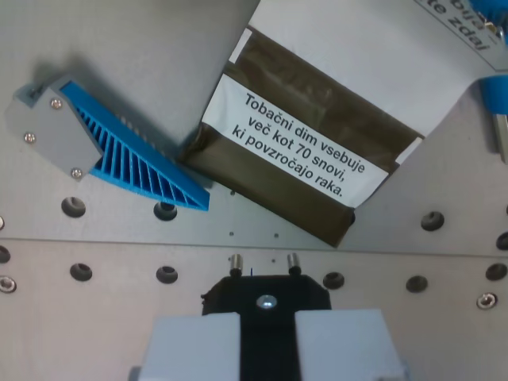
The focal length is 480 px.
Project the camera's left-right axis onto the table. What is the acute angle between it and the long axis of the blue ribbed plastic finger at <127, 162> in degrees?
44
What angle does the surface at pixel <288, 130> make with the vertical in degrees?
67
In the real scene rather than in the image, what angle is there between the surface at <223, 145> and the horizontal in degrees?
6
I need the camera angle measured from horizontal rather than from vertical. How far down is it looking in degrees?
65
